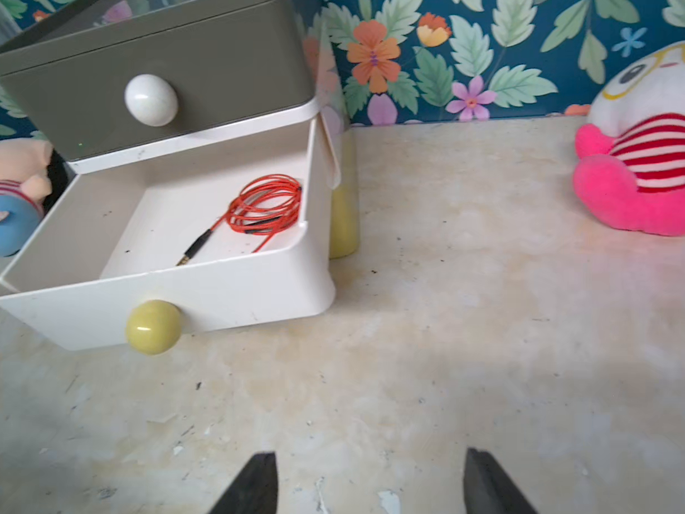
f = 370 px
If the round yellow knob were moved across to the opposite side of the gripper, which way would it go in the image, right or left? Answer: Right.
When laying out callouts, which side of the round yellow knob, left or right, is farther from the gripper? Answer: Left.
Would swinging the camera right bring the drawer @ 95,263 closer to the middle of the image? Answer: No.
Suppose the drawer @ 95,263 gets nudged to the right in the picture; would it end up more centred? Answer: Yes.
